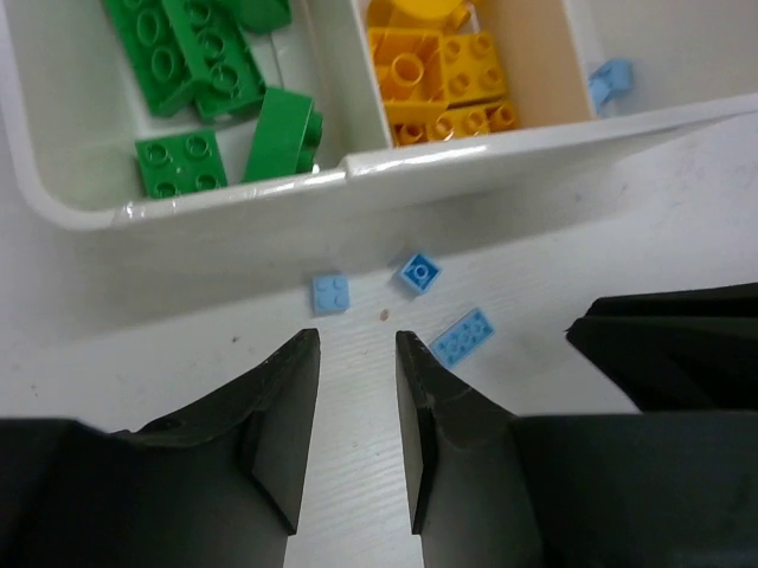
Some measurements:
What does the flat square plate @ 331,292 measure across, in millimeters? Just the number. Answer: 17
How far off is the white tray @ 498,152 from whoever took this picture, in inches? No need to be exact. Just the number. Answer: 6
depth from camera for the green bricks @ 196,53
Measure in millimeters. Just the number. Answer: 183
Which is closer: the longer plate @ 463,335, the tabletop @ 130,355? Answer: tabletop
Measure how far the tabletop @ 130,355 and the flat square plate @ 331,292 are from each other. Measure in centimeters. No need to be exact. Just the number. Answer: 9
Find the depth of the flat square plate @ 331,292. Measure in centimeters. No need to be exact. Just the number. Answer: 21
